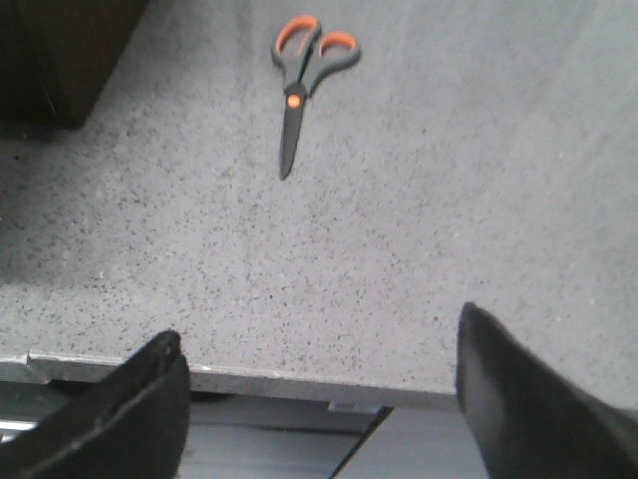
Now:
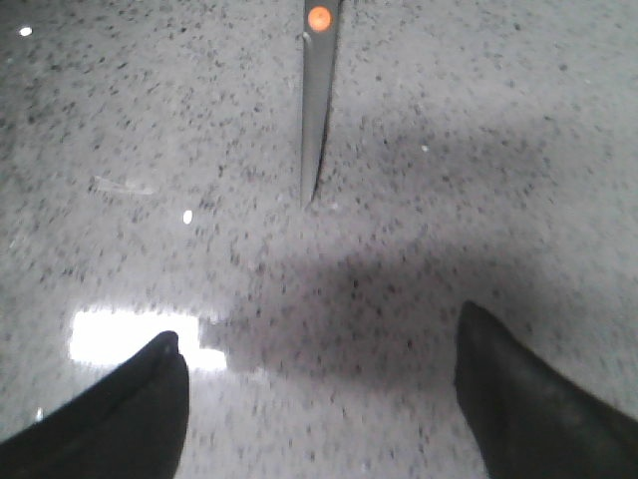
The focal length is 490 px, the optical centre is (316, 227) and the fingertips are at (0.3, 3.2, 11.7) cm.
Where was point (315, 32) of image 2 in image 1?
[291, 107]
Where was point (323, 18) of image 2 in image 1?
[295, 101]
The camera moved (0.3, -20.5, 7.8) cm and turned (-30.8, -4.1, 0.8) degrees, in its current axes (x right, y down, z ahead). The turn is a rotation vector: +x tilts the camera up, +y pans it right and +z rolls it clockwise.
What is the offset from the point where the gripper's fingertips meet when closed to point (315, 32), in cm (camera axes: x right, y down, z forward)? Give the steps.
Match in image 1: (291, 107)
Lens distortion: small
Corrected for the turn = (291, 107) rotated by (30.8, 4.1, -0.8) degrees = (320, -255)
Shift in y = -255 − 32 = -287 px
Pixels from centre = -255 − 227 = -482 px
Depth = (focal length × move down − pixels from centre × move ahead) / shift = (490 × (-20.5) − (-482) × 7.8) / (-287) = (-10045 − (-3759.6)) / (-287) = -6285.4 / (-287) = 21.9 cm
Right of the camera = (x − centre x) × depth / focal length = (315 − 316) × 21.9 / 490 = 0.0 cm
Down from the camera = (y − centre y) × depth / focal length = (32 − 227) × 21.9 / 490 = -8.7 cm
From the fingertips = (right, down, depth) − fingertips = (0.0, -8.7, 21.9) − (0.3, 3.2, 11.7) = (-0.3, -11.9, 10.2) cm
Would the fingertips close on that exact spot? no
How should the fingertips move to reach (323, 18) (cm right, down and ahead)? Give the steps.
Match in image 1: (295, 101)
Lens distortion: small
Corrected for the turn = (295, 101) rotated by (30.8, 4.1, -0.8) degrees = (325, -266)
Shift in y = -266 − 18 = -284 px
Pixels from centre = -266 − 227 = -493 px
Depth = (focal length × move down − pixels from centre × move ahead) / shift = (490 × (-20.5) − (-493) × 7.8) / (-284) = (-10045 − (-3845.4)) / (-284) = -6199.6 / (-284) = 21.8 cm
Right of the camera = (x − centre x) × depth / focal length = (323 − 316) × 21.8 / 490 = 0.3 cm
Down from the camera = (y − centre y) × depth / focal length = (18 − 227) × 21.8 / 490 = -9.3 cm
From the fingertips = (right, down, depth) − fingertips = (0.3, -9.3, 21.8) − (0.3, 3.2, 11.7) = (0.0, -12.5, 10.1) cm
Would the fingertips close on that exact spot? no
